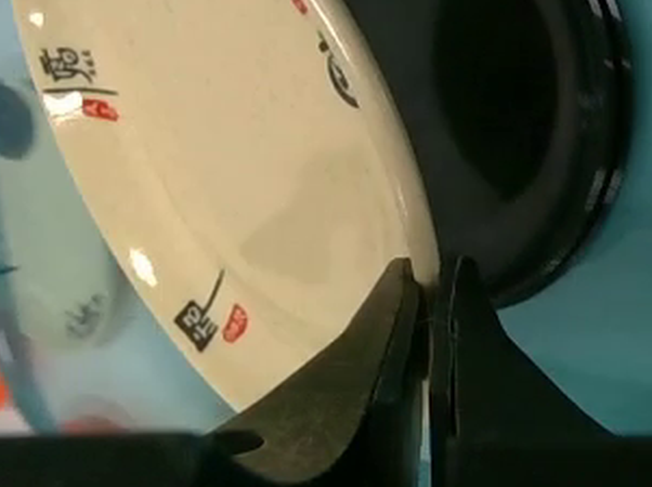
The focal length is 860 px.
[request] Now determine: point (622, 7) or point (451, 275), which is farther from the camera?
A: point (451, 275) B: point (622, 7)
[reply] B: point (622, 7)
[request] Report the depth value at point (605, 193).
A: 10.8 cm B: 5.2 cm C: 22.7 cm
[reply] C: 22.7 cm
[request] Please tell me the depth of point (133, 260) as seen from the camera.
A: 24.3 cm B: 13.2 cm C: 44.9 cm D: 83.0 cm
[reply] A: 24.3 cm
